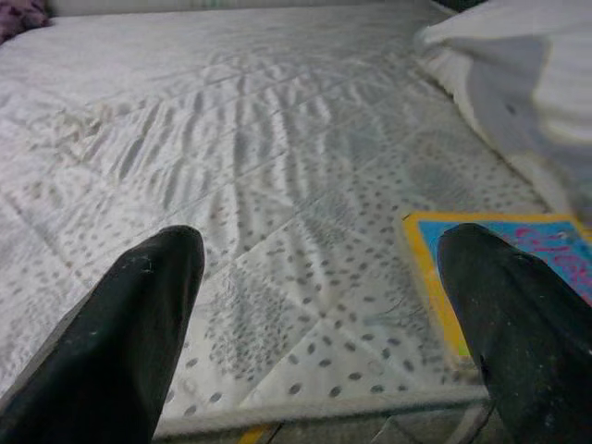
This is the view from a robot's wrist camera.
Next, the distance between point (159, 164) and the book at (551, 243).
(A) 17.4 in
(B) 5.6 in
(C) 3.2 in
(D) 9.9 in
A
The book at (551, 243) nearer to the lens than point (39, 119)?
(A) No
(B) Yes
B
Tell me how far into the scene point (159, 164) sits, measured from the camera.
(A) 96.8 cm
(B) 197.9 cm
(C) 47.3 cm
C
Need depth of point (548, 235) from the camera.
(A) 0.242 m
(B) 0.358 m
B
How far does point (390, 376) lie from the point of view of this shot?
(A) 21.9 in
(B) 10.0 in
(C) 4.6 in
B
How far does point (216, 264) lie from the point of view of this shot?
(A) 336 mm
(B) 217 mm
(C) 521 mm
A
